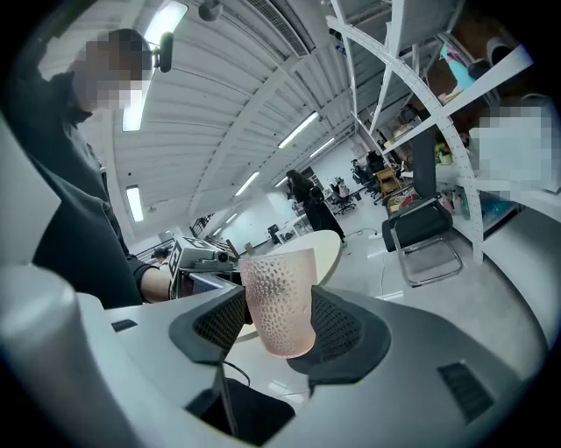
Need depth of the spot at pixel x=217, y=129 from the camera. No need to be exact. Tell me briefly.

The spot at pixel x=217, y=129 lies at roughly 2.0 m from the camera.

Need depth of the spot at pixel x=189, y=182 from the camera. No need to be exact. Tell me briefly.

The spot at pixel x=189, y=182 lies at roughly 2.9 m from the camera.

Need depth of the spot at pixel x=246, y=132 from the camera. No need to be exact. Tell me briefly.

The spot at pixel x=246, y=132 lies at roughly 2.5 m from the camera.

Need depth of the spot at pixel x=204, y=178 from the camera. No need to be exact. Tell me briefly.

The spot at pixel x=204, y=178 lies at roughly 3.1 m from the camera.

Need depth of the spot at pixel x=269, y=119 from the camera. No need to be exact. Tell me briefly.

The spot at pixel x=269, y=119 lies at roughly 2.5 m from the camera.

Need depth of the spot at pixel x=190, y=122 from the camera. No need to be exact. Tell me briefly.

The spot at pixel x=190, y=122 lies at roughly 1.5 m from the camera.

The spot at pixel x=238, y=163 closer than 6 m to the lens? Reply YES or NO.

YES

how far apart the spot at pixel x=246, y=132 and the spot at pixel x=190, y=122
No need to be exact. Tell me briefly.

Straight-line distance, the spot at pixel x=246, y=132 to the spot at pixel x=190, y=122: 1.3 m.

